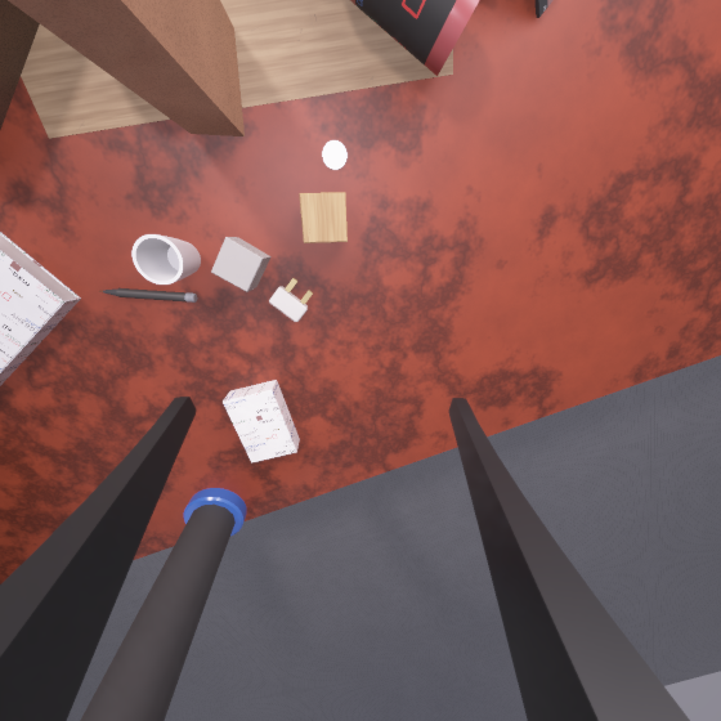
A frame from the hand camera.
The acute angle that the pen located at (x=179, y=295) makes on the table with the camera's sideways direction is 5 deg.
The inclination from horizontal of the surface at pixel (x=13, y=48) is 81 deg.
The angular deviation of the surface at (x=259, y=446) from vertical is 90 deg.
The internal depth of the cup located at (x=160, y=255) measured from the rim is 0.05 meters.
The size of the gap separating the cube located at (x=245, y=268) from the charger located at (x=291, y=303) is 0.02 meters.
